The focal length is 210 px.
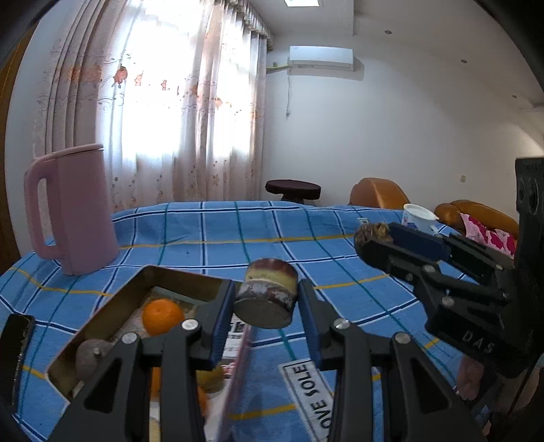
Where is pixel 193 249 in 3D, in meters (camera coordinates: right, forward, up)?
(-0.134, 0.370, -0.031)

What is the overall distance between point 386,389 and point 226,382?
14.2 centimetres

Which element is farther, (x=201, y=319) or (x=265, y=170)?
(x=265, y=170)

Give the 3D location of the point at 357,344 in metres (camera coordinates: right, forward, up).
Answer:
(0.034, 0.063, -0.041)

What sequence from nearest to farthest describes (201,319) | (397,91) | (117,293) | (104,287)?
(201,319), (117,293), (104,287), (397,91)

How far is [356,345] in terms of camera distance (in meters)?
0.063

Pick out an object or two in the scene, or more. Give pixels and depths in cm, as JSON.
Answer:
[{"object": "cut chunk", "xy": [268, 294], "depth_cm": 10.1}]

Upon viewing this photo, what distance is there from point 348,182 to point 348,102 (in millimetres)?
1031

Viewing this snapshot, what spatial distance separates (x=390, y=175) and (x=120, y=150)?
2.675 metres

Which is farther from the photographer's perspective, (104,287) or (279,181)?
(279,181)

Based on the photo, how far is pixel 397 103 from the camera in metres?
1.819

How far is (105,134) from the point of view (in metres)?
0.677

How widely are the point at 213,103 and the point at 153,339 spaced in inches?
67.71

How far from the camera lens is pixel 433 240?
4.66 inches

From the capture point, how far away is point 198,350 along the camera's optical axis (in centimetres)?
6.8

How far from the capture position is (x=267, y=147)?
2515mm

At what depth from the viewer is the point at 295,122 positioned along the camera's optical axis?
232.2 cm

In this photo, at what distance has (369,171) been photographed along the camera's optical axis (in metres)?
2.251
